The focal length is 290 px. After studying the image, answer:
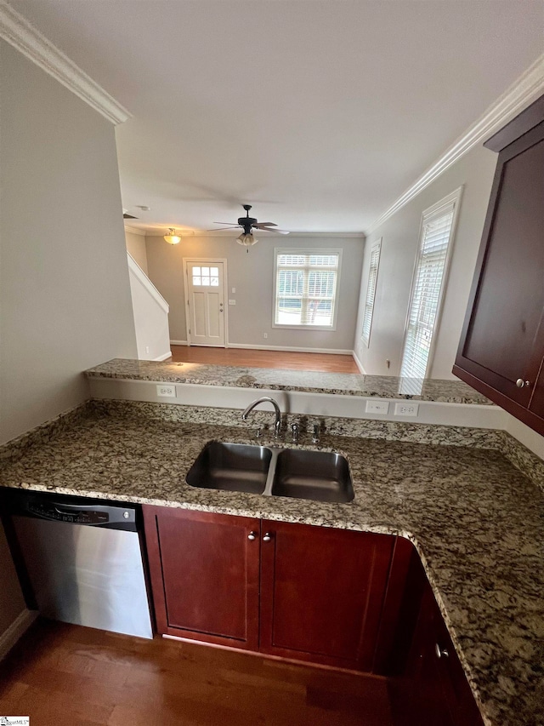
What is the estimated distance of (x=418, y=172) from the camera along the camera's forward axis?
8.59 feet

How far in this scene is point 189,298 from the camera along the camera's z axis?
273 inches

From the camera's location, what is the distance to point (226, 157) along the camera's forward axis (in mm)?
2393

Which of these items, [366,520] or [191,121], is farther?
[191,121]

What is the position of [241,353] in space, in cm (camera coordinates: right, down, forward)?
(-70, -22, 669)

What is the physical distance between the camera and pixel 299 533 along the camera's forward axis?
3.60 ft

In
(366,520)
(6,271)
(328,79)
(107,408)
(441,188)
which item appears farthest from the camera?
(441,188)

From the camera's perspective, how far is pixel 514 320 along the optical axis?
38.1 inches

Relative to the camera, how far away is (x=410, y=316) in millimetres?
3096

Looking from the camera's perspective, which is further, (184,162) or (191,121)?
(184,162)

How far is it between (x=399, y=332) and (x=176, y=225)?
479 centimetres

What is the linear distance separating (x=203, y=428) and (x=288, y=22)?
181cm

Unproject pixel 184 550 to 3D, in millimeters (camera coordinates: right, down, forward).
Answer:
(-370, 787, 1208)

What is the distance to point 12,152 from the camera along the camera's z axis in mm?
1198

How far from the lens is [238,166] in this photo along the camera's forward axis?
259cm

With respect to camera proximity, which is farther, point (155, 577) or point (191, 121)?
point (191, 121)

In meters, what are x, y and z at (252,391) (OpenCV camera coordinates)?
(-0.11, 0.16, 1.62)

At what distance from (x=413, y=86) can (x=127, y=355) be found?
7.62ft

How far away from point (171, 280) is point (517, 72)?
261 inches

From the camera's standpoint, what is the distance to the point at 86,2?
104 cm

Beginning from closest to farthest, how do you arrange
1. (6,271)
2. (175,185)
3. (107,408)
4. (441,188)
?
1. (6,271)
2. (107,408)
3. (441,188)
4. (175,185)

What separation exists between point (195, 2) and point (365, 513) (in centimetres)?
193

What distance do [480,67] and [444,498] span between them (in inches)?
75.0
